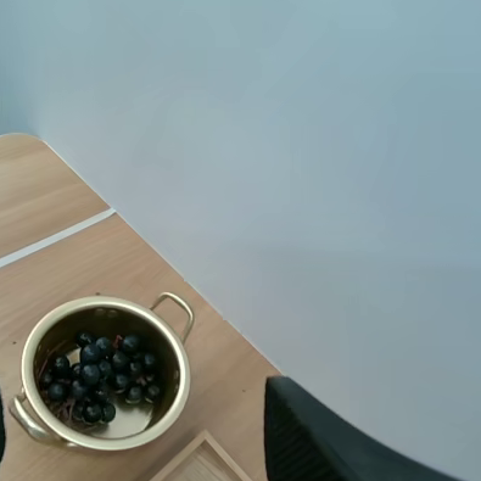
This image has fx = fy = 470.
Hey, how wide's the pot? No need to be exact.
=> 0.17m
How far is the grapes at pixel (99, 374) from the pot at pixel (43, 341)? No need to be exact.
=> 0.07m
